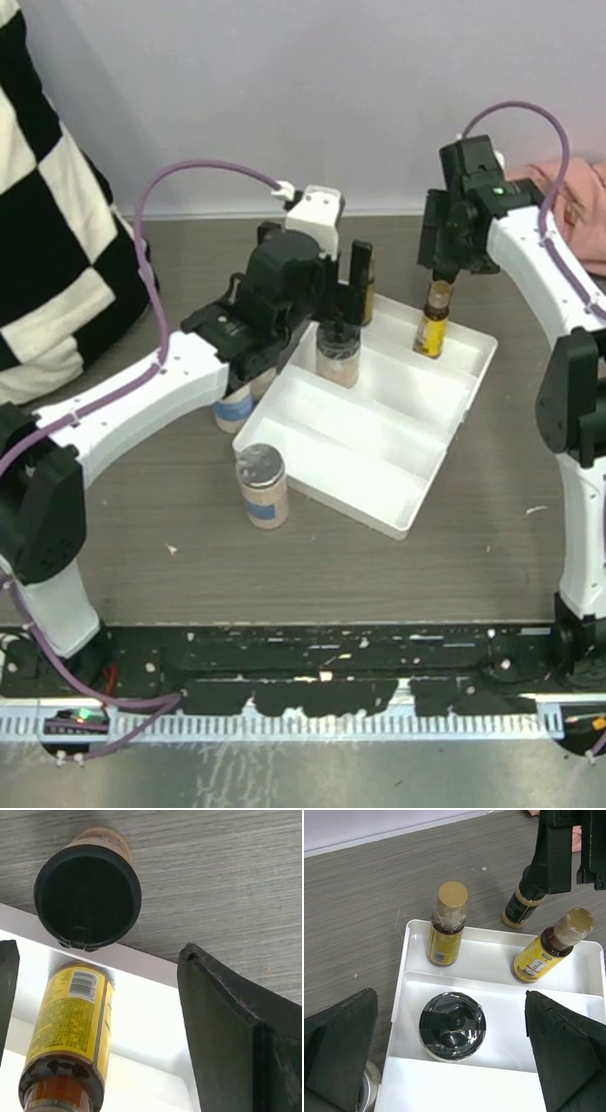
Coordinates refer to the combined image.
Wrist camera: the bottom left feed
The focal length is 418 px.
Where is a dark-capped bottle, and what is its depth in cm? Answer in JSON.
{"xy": [87, 898], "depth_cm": 15.7}
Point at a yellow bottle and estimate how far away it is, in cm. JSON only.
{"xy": [70, 1040], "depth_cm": 18.6}
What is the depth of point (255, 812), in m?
0.25
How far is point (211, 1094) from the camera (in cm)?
10.4
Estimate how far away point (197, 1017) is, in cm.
11.6
